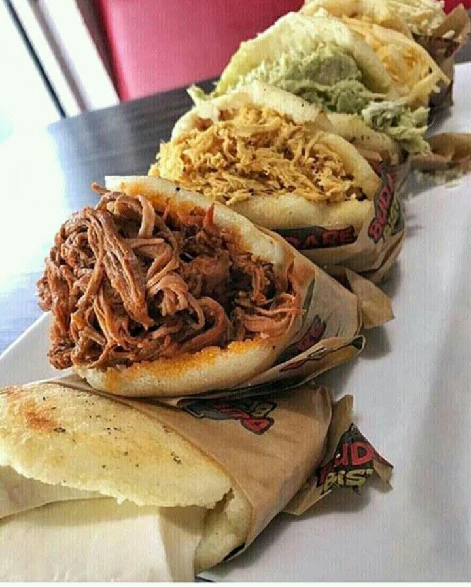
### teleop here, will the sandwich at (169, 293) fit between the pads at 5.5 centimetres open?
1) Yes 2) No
2)

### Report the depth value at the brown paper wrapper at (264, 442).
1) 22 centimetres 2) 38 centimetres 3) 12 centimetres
2)

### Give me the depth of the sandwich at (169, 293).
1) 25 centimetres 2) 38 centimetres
2)

